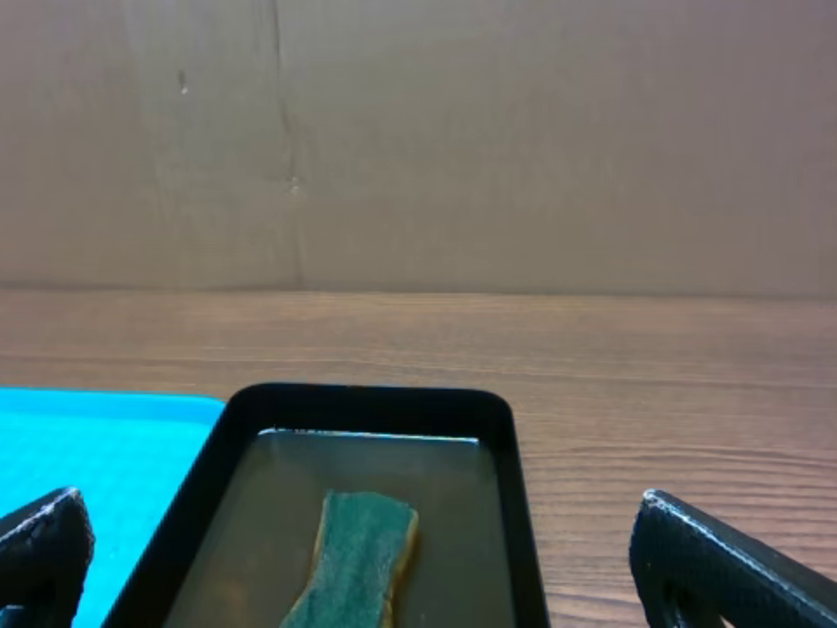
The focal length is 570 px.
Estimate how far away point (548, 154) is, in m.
0.556
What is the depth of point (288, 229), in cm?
62.8
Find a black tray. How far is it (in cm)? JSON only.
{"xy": [415, 443], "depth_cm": 39.0}
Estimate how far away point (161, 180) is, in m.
0.620
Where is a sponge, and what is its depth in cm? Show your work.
Location: (368, 524)
Edge pixels: (315, 556), (399, 579)
Apparent span = sqrt((399 - 315)**2 + (579 - 556)**2) = 87 px
True span ~ 4.1 cm
Depth = focal length * true span / apparent span = 570 * 4.1 / 87 = 26.9 cm
